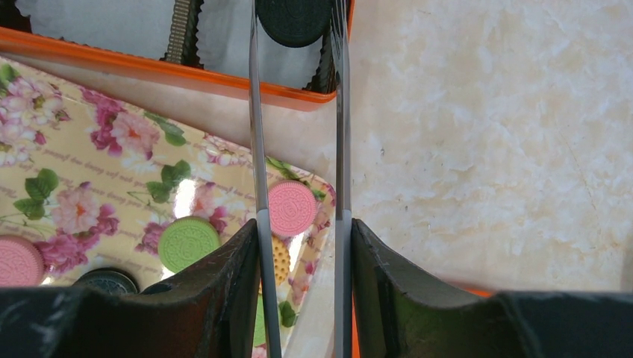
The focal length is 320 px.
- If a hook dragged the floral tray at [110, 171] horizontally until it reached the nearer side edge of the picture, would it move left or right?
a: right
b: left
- b
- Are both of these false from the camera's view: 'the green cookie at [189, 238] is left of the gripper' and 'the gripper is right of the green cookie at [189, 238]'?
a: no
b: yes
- a
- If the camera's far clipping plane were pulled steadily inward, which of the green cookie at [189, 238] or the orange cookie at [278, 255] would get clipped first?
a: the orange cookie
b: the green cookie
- b
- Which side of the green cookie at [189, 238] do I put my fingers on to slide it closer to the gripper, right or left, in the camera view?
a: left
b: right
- a
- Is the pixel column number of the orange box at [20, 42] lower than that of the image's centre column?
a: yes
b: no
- a
